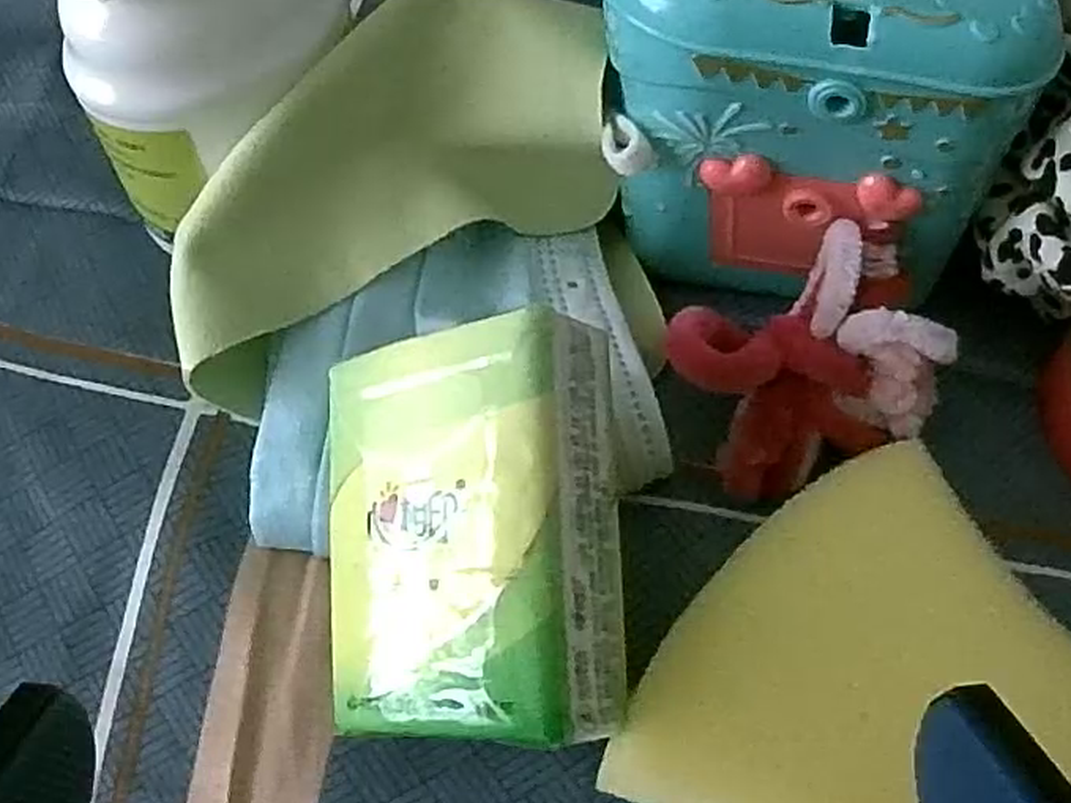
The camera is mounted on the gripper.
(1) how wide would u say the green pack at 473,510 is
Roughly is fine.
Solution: 5 centimeters
